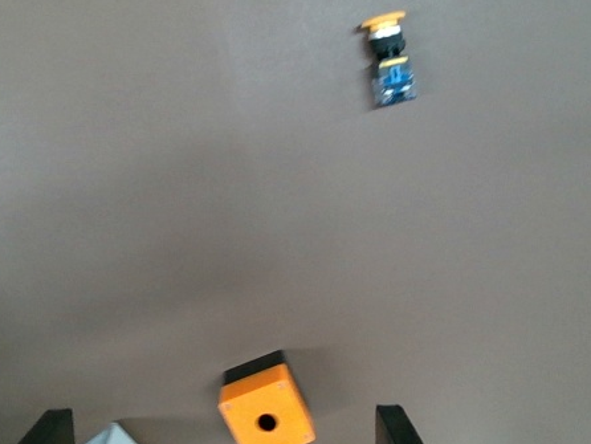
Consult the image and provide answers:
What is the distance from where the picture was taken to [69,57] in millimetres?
472

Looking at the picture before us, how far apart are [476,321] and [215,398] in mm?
300

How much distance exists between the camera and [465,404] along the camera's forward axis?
59.4cm

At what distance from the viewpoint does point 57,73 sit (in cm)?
47.4

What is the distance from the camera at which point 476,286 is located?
1.828ft

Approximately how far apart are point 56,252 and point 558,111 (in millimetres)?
523

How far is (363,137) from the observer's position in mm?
509

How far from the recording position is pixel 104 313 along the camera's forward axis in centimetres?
53.7

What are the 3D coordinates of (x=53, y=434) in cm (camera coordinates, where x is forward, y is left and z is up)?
(12.9, 6.3, -5.6)

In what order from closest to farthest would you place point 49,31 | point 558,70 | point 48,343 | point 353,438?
point 49,31
point 558,70
point 48,343
point 353,438

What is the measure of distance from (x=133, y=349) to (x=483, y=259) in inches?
15.23

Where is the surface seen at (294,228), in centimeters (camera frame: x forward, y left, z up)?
(52.8, 0.1, -0.7)

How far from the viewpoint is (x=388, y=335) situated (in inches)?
22.24

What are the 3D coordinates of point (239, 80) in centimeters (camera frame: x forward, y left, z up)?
(48.8, 5.4, 13.5)

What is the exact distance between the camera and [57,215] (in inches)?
20.00

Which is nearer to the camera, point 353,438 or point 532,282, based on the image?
point 532,282

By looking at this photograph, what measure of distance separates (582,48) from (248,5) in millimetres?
316

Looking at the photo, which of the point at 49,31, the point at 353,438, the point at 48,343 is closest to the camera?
the point at 49,31

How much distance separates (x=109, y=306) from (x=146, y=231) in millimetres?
95

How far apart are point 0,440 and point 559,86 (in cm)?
71.3

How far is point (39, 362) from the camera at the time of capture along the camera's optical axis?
546 mm

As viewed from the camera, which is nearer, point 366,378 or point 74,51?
point 74,51

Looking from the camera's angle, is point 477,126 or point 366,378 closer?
point 477,126
